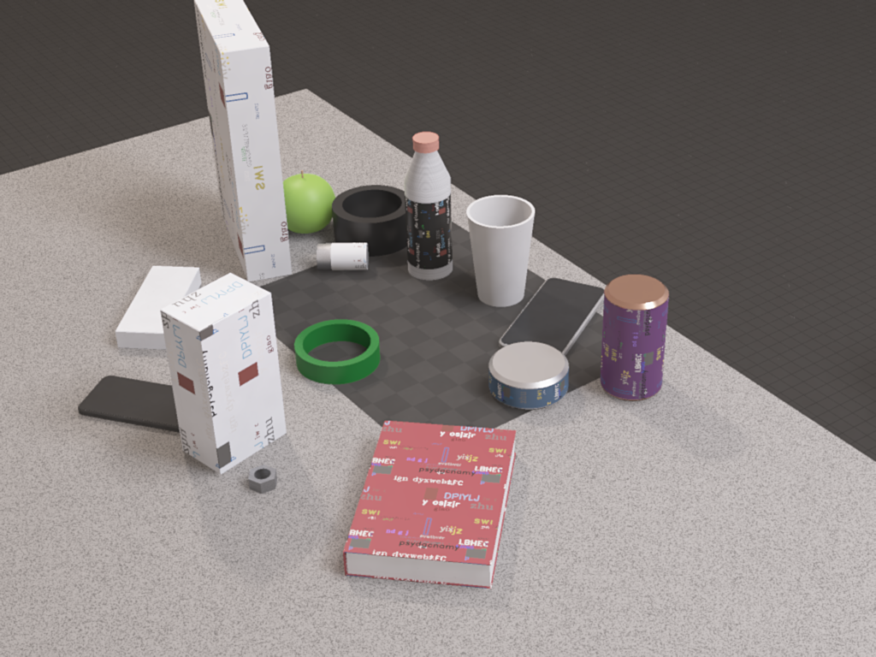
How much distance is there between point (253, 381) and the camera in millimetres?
1373

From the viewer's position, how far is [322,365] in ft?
4.92

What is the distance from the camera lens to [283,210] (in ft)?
5.44

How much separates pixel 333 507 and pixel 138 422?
25.4cm

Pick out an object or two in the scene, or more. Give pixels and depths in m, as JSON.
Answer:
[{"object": "nut", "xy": [263, 479], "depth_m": 1.357}, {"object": "battery", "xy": [342, 257], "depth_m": 1.692}]

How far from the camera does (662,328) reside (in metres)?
1.43

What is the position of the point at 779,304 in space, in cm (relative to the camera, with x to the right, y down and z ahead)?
(70.3, -4.8, 285.1)

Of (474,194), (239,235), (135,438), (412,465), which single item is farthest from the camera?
(474,194)

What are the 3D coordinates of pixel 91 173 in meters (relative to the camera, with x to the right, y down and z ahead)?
(-0.490, -0.219, 1.958)

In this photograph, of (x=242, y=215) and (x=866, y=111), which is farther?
(x=866, y=111)

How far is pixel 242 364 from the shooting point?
135.2 centimetres

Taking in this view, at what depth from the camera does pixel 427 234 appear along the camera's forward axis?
165.3 cm

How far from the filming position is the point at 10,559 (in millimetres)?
1290

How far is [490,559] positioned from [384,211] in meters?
0.68

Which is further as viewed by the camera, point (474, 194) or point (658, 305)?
point (474, 194)

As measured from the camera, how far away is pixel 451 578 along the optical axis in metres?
1.24

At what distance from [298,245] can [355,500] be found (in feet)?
1.67

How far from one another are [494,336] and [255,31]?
44.3 cm
